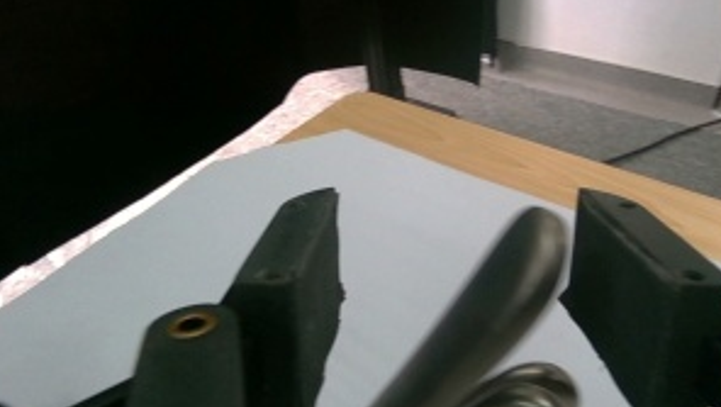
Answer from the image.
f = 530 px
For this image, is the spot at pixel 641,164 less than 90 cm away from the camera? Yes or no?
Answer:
no
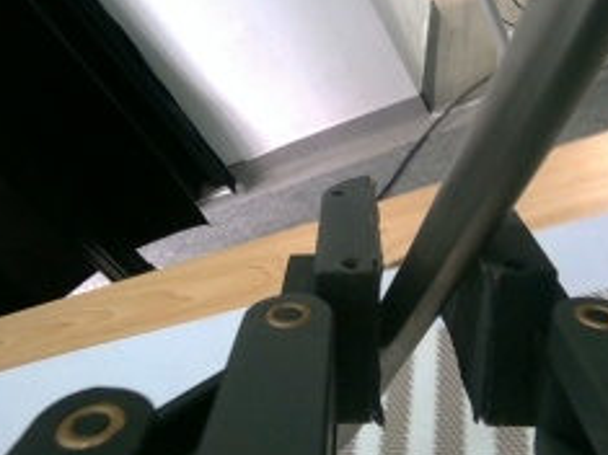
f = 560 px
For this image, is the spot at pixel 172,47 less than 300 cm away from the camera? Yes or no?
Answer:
yes
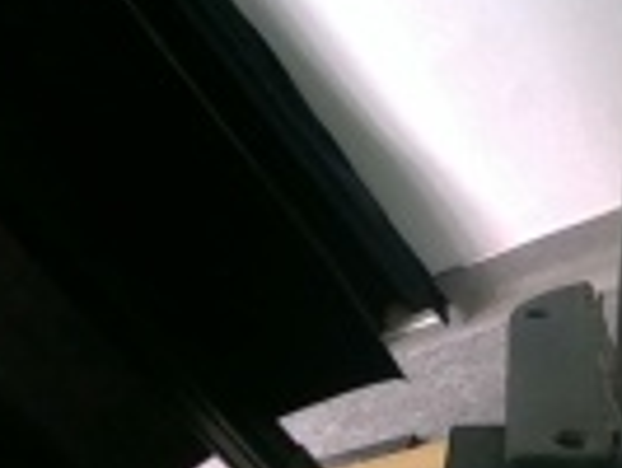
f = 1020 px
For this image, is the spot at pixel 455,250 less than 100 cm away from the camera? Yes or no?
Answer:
no
